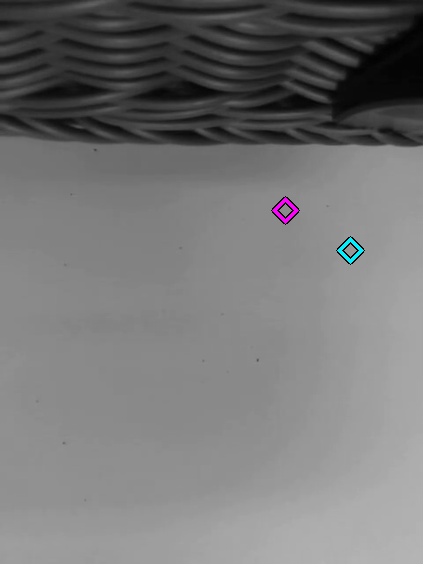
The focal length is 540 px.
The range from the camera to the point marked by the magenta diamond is 0.29 m.
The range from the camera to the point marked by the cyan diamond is 0.29 m.
